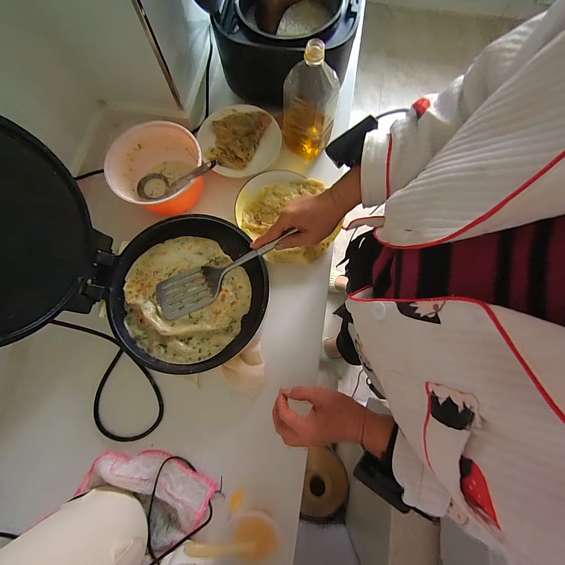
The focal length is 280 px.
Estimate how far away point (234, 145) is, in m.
0.586
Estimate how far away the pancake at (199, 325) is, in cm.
48.9
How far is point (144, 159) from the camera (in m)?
0.503
